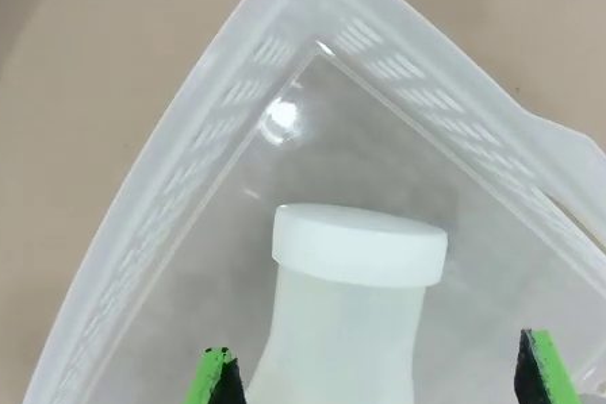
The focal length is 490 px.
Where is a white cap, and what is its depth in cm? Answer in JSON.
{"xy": [332, 242], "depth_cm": 12.2}
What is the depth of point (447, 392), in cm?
21.1
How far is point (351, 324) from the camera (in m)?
0.127
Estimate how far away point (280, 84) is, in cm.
15.5
